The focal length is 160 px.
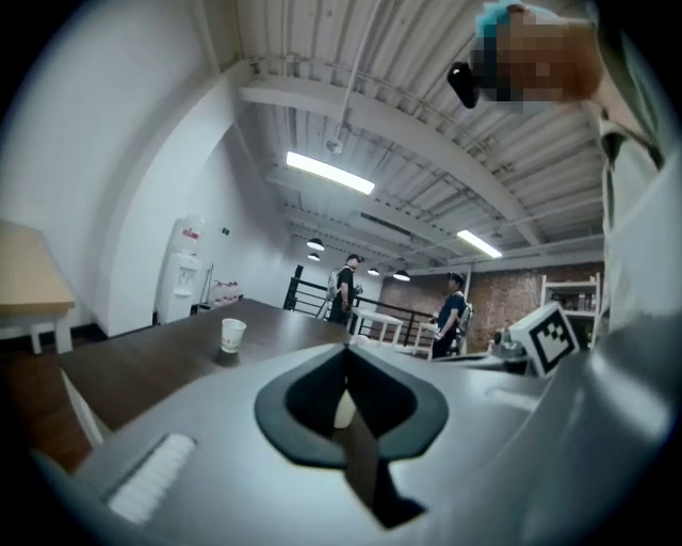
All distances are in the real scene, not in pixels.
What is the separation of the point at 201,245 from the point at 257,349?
86.50 inches

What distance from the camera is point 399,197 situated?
110.76 inches

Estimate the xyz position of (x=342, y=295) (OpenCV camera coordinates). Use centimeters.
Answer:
(0.4, 41.8, 222.2)

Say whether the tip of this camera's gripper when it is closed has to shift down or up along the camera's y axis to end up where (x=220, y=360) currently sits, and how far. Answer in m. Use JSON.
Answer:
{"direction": "down", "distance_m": 0.205}

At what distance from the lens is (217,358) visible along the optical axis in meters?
0.339

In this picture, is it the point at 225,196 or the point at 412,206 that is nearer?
the point at 225,196

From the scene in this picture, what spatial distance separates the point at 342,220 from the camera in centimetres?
455.0

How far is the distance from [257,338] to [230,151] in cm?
245.5

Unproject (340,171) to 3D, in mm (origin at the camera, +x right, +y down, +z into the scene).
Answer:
(-22, -1156, 1776)

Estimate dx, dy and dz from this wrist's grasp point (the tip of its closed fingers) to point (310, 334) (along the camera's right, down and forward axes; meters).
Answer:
(-0.183, 0.323, 0.724)

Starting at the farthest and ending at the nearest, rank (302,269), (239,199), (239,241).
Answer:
(302,269) > (239,241) > (239,199)

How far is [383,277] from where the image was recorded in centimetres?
517.5

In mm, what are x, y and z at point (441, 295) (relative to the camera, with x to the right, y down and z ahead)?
(2972, 890, 4300)

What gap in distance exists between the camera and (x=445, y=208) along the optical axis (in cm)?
260.0

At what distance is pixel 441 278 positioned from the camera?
14.706 feet

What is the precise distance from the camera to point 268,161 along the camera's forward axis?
258.4 centimetres

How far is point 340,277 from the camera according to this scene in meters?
2.298

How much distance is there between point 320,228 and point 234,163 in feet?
9.778

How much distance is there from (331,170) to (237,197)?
169.3 cm

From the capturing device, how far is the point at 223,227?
2.175m

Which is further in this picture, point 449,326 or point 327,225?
point 327,225

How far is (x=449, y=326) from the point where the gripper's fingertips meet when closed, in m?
2.244

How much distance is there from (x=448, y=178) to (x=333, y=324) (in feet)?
8.164

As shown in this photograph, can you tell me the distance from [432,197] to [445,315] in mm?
1962

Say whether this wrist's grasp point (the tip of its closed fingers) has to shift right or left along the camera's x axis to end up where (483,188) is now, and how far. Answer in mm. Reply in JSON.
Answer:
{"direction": "right", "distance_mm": 1728}

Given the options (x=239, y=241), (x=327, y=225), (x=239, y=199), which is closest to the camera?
(x=239, y=199)

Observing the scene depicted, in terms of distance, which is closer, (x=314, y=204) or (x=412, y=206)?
(x=412, y=206)
